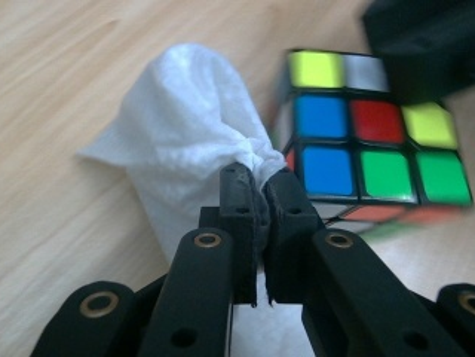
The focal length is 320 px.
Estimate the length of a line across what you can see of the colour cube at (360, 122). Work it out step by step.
Actual size ≈ 6.3 cm
Edges: (344, 54), (388, 231)
Size in the image = √((388 - 344)² + (231 - 54)²) = 182 px
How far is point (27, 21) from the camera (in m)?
0.17
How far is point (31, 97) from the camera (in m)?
0.16
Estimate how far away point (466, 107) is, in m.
0.18
